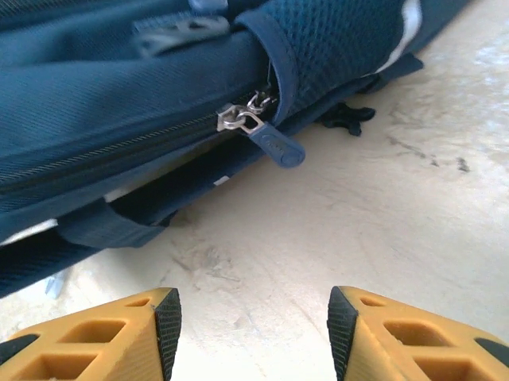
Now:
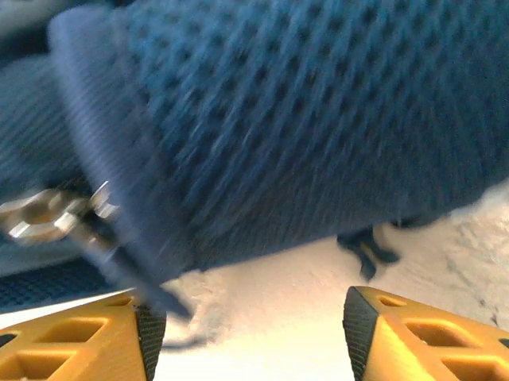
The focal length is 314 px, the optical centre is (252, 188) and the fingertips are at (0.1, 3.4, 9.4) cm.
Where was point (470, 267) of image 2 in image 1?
[407, 136]
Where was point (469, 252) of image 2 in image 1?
[403, 126]
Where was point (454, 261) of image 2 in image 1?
[394, 137]
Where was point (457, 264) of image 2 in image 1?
[397, 138]
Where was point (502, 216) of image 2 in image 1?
[419, 93]
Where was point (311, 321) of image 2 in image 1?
[297, 214]
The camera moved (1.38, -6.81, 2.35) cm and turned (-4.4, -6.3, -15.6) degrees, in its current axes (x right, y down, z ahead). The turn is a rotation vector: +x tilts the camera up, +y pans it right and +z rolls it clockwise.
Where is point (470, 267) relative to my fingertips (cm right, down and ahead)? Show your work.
Same point in image 1: (407, 136)
Lens distortion: small
Corrected for the turn = (407, 136) rotated by (4.4, 6.3, 15.6) degrees = (467, 159)
Parallax in y = 159 - 267 = -108 px
Pixels from centre = 159 - 188 = -29 px
Depth = (focal length × move down - pixels from centre × move ahead) / parallax = (314 × (-6.81) - (-29) × 2.35) / (-108) = (-2138.34 - (-68.15)) / (-108) = -2070.19 / (-108) = 19.2 cm
Right of the camera ≈ 13.5 cm
Down from the camera ≈ 4.9 cm
Offset = (right, down, depth) - fingertips = (13.5, 4.9, 19.2) - (0.1, 3.4, 9.4) = (13.4, 1.5, 9.8) cm
If I closed now, would that point be between the fingertips? no
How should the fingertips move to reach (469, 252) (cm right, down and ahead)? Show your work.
Same point in image 1: (403, 126)
Lens distortion: small
Corrected for the turn = (403, 126) rotated by (4.4, 6.3, 15.6) degrees = (466, 148)
Parallax in y = 148 - 252 = -104 px
Pixels from centre = 148 - 188 = -40 px
Depth = (focal length × move down - pixels from centre × move ahead) / parallax = (314 × (-6.81) - (-40) × 2.35) / (-104) = (-2138.34 - (-94)) / (-104) = -2044.34 / (-104) = 19.7 cm
Right of the camera ≈ 13.8 cm
Down from the camera ≈ 4.0 cm
Offset = (right, down, depth) - fingertips = (13.8, 4.0, 19.7) - (0.1, 3.4, 9.4) = (13.7, 0.6, 10.3) cm
If I closed now, would that point be between the fingertips? no
